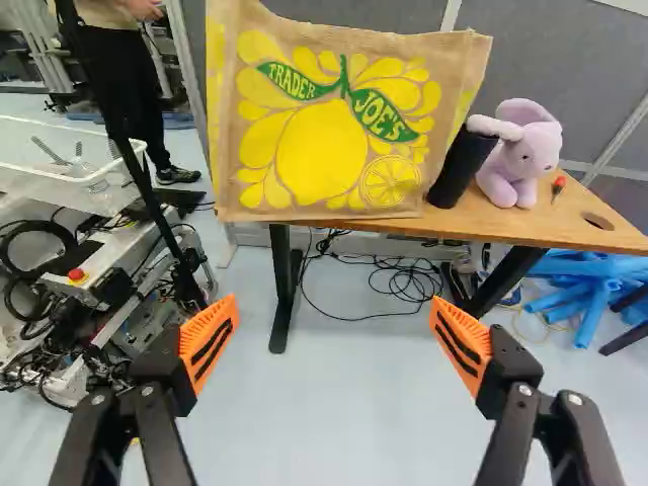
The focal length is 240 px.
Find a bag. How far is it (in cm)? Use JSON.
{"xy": [334, 127], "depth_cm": 44.9}
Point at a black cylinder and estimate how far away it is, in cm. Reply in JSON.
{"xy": [464, 167], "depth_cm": 51.2}
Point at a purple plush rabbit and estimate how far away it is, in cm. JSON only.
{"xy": [525, 157], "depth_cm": 54.3}
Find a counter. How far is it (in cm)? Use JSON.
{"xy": [566, 229], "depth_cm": 57.0}
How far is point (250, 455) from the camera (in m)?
0.728
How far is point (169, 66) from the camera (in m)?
2.289
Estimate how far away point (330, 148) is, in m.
0.457
